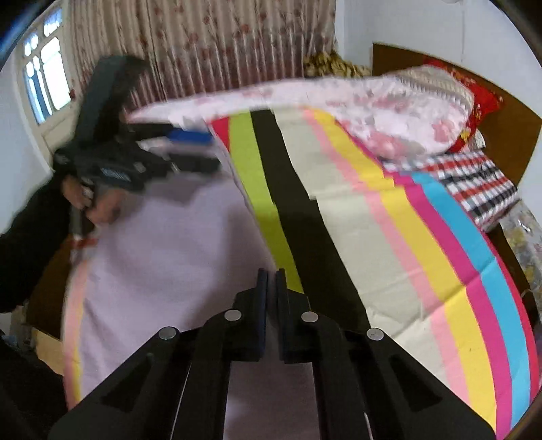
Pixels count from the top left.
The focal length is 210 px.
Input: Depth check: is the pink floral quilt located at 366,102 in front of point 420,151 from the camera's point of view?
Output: no
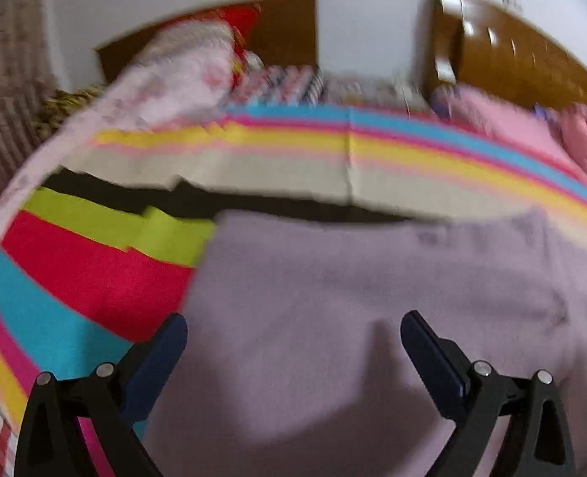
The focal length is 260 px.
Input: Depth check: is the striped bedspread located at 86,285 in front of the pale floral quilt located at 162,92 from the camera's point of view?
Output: yes
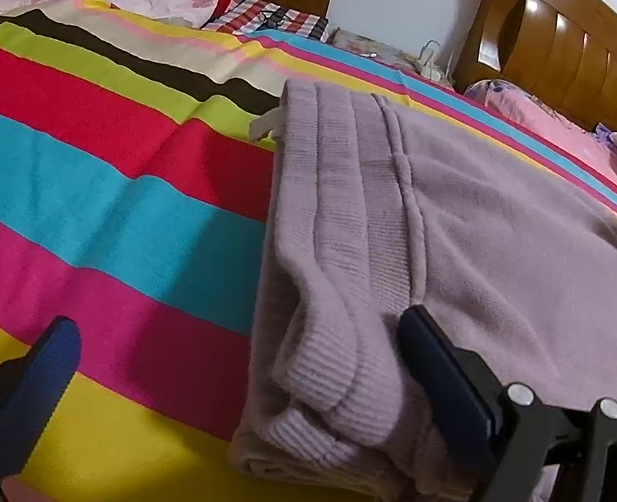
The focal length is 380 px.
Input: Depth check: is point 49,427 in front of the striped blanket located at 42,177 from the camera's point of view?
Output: yes
